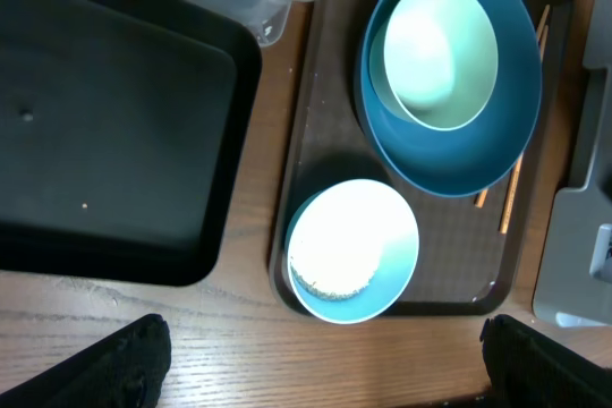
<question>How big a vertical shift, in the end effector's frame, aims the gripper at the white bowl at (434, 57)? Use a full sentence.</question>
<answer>On the wrist cam picture, the white bowl at (434, 57) is away from where the fingers aim, vertically, by 4.5 cm up.</answer>
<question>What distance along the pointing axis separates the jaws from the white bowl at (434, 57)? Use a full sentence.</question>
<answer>Along the gripper's pointing direction, the white bowl at (434, 57) lies ahead of the fingertips by 30.1 cm.</answer>
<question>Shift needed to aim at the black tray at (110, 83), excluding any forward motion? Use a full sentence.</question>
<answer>Aiming the tool tip at the black tray at (110, 83) without moving forward requires 14.9 cm to the left and 3.6 cm up.</answer>
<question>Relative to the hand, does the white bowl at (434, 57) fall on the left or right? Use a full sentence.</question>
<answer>With the gripper as reference, the white bowl at (434, 57) sits to the right.</answer>
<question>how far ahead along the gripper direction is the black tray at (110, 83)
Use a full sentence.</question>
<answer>The gripper's remaining advance to be level with the black tray at (110, 83) is 19.3 cm.</answer>
